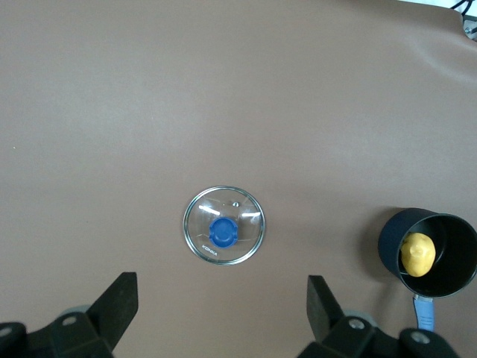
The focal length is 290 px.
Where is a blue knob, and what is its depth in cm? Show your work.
Pixel: (222, 234)
Edges: (223, 217), (223, 247)
Span in pixels = 247 − 217 = 30 px
Physical span ≈ 6.0 cm
Distance from the camera = focal length × physical span ÷ span in pixels = 290 × 6.0 ÷ 30 = 58.0 cm
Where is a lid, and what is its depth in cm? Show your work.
Pixel: (224, 219)
Edges: (183, 225), (264, 225)
Span in pixels = 264 − 183 = 81 px
Physical span ≈ 17.2 cm
Distance from the camera = focal length × physical span ÷ span in pixels = 290 × 17.2 ÷ 81 = 61.6 cm
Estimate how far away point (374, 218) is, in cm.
62.9
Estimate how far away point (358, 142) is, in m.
0.61
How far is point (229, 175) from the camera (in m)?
0.61
